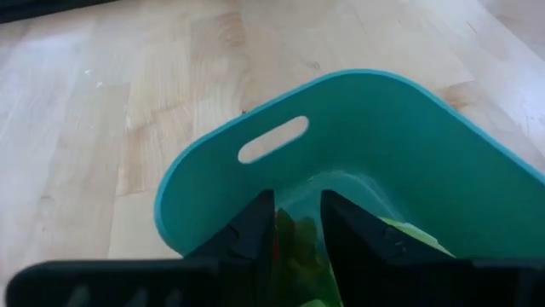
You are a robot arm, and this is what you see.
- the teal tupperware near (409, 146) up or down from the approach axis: up
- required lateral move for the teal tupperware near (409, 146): right
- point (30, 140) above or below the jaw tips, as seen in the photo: above
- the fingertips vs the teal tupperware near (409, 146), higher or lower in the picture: lower
